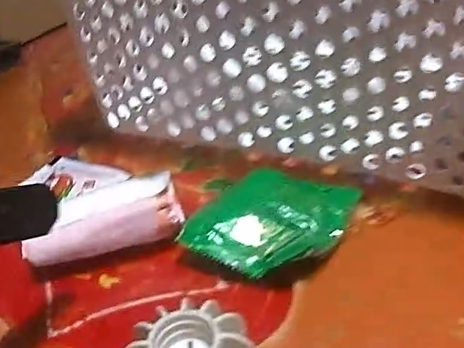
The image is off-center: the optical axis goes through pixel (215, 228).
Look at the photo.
how far is the puffy green foil packet from the camera along each axis (x right, y down, z forward)? give three numbers in centimetres.
(2.6, -0.8, 20.7)
